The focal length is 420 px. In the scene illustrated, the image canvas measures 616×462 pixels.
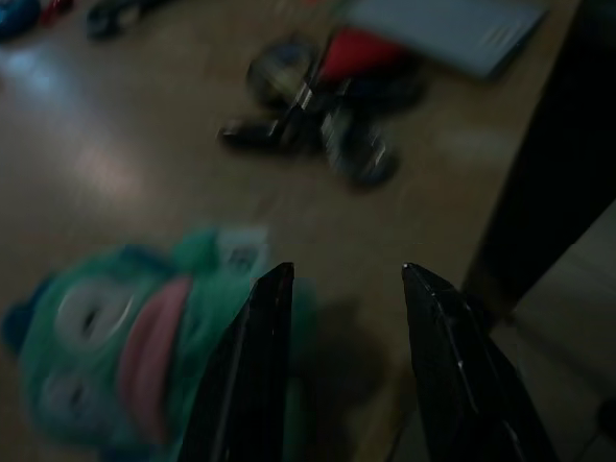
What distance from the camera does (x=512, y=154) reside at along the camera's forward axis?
0.568ft

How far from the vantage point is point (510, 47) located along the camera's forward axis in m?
0.20

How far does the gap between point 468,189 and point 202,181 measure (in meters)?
0.13

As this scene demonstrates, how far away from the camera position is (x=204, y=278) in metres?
0.13

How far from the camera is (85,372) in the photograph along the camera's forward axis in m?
0.12

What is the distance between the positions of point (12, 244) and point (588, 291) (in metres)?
0.93

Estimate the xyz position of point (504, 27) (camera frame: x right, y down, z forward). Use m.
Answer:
(0.098, -0.101, 0.208)

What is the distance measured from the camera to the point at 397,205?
0.18 metres

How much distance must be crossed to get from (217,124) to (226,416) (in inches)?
8.13

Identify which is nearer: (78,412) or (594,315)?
(78,412)

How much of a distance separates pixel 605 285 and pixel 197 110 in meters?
0.87

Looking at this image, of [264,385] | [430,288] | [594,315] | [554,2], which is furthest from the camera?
[594,315]

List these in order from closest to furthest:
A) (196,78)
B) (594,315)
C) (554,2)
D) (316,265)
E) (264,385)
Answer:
(264,385)
(316,265)
(554,2)
(196,78)
(594,315)

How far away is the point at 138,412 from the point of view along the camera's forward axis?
12.0 centimetres

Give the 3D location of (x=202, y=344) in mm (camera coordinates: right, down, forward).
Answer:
(-30, 33, 122)

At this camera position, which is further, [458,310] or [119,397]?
[119,397]

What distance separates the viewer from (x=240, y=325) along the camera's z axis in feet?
0.27

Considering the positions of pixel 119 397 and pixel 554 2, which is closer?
pixel 119 397

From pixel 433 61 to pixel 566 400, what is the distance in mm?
783

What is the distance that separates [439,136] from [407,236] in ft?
0.17

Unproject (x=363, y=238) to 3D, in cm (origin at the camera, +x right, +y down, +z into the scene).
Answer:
(2.3, 0.3, 17.5)

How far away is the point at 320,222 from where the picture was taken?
0.609 ft

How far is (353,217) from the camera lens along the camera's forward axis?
181mm
